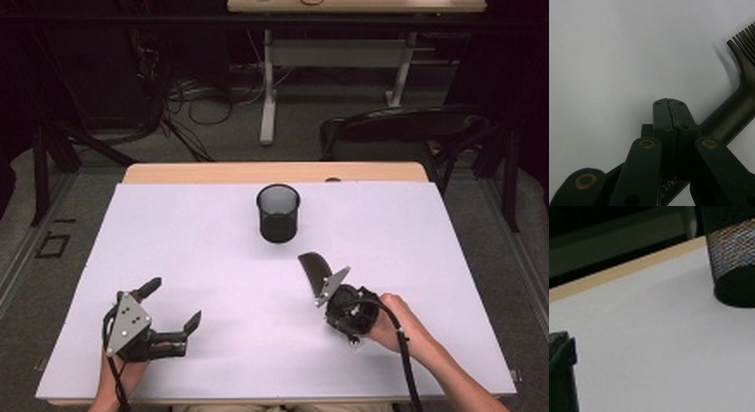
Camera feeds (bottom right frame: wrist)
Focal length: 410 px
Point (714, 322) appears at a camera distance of 34 cm.
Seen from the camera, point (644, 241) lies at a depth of 183 cm.
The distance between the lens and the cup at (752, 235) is 31 cm.
